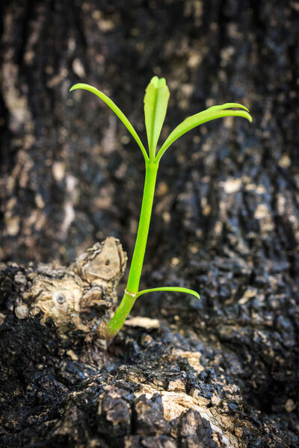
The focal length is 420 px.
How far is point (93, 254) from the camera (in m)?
0.116
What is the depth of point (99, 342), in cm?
11.5
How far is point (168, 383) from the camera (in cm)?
10.1
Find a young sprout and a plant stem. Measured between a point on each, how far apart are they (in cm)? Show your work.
Young sprout: at (151, 175), depth ≈ 9.6 cm
Plant stem: at (137, 253), depth ≈ 10.0 cm
Gap in the image plane ≈ 1.9 cm
Depth gap = 10.0 − 9.6 = 0.4 cm
Total distance = √(gap in the image plane² + depth gap²) = √(1.9² + 0.4²) = 1.9 cm
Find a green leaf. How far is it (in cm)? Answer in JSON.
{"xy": [201, 120], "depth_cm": 9.4}
